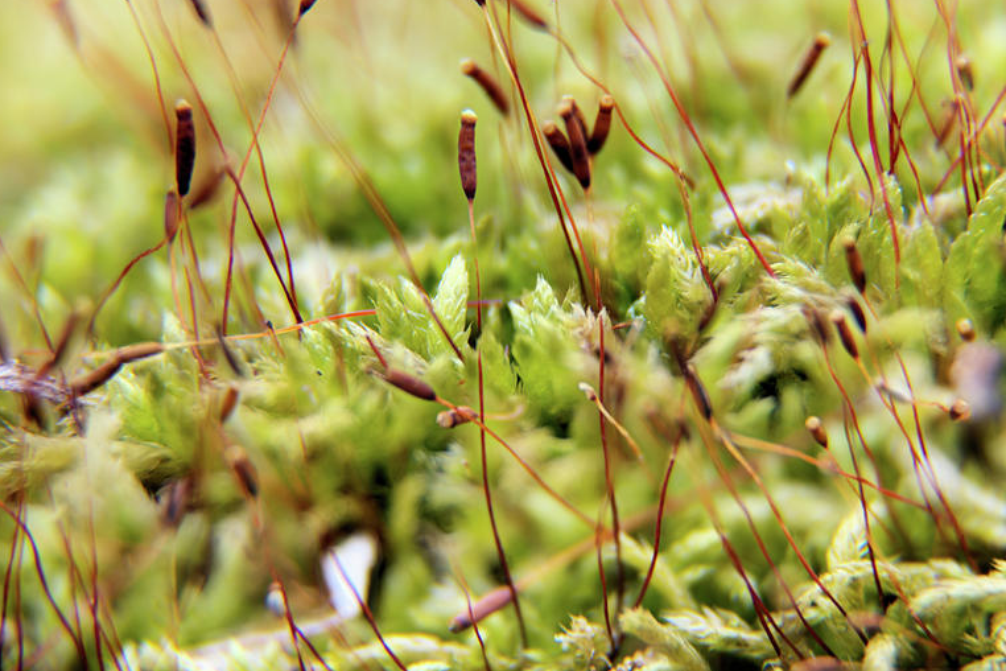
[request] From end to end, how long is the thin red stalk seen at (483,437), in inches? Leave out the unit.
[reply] 0.5
